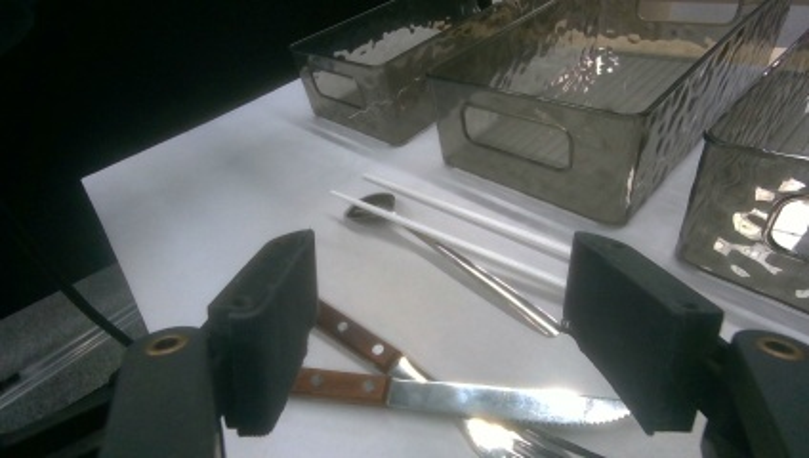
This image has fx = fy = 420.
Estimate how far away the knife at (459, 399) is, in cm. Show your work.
Real size: about 1.3 cm
Endpoints: (458, 415), (461, 385)
Apparent size = sqrt((461 - 458)^2 + (415 - 385)^2) = 30 px
Depth = focal length * real size / apparent size = 420 * 1.3 / 30 = 18.2 cm
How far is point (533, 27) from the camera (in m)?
0.361
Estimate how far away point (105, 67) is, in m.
1.043
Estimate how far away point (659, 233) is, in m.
0.244
